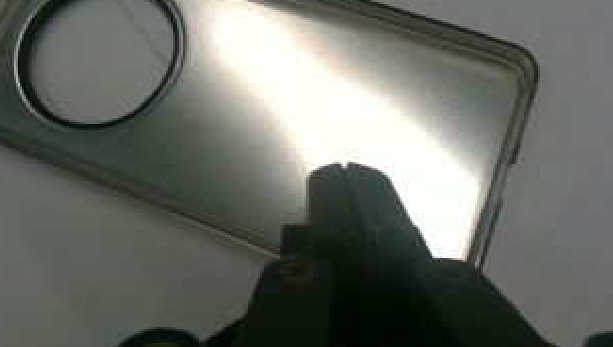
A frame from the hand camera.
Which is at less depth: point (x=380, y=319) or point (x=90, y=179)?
Point (x=380, y=319)

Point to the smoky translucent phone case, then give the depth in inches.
(x=281, y=90), 5.4 inches

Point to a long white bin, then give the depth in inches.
I can't spot any long white bin.

